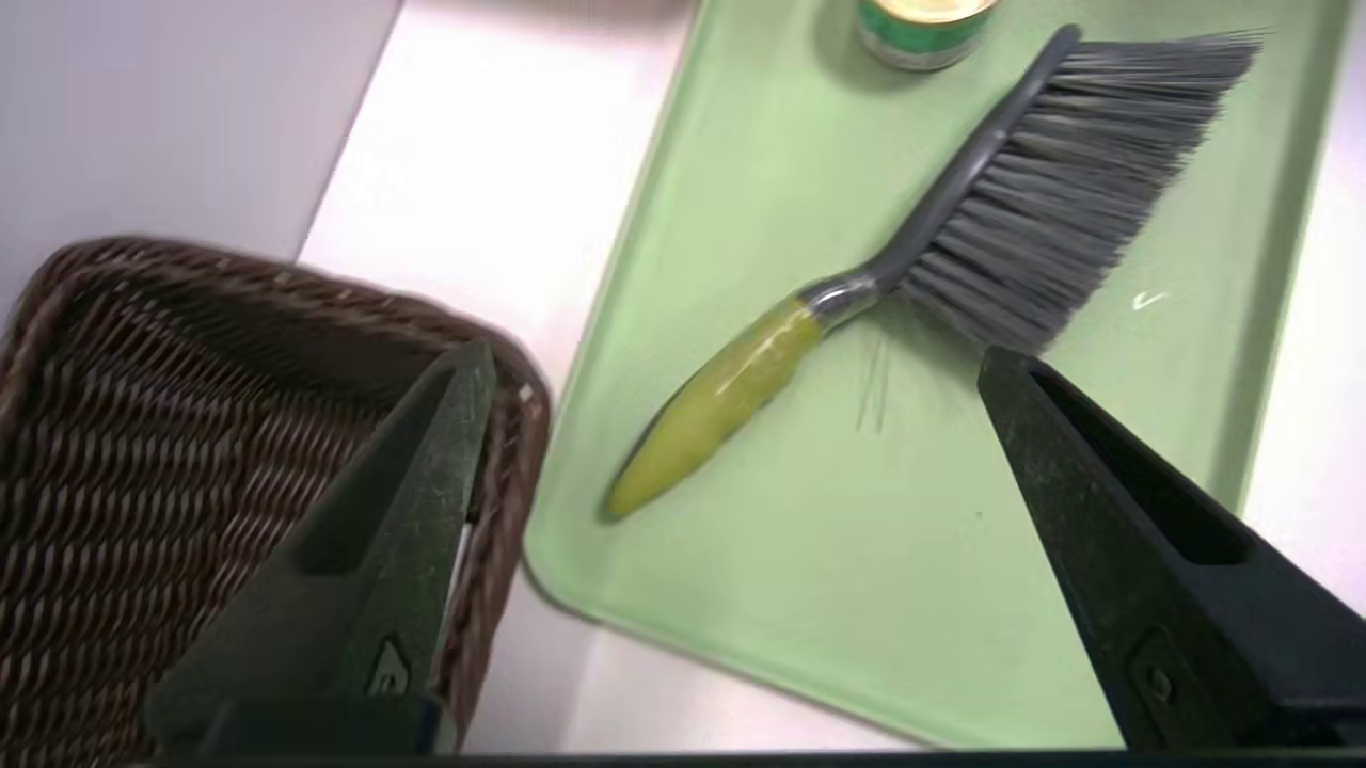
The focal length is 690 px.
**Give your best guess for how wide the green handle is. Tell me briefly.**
Width-wise, the green handle comes in at 28 millimetres.

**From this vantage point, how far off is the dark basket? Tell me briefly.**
Seen from the camera, the dark basket lies at a depth of 294 millimetres.

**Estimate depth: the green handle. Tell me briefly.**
Looking through the camera, the green handle is about 274 millimetres away.

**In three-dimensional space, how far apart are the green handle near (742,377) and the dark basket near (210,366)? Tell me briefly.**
The distance from the green handle near (742,377) to the dark basket near (210,366) is 228 millimetres.

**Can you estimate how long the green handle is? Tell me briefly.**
Measured end to end, the green handle is approximately 115 millimetres.

